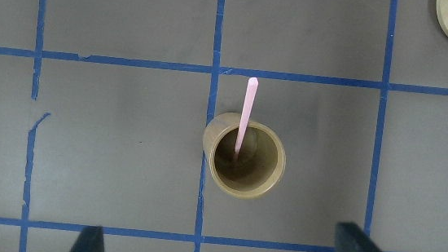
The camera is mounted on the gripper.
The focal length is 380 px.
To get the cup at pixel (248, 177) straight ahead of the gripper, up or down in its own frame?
down
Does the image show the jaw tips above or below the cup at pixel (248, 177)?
below
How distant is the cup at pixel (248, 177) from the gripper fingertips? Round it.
approx. 31 centimeters
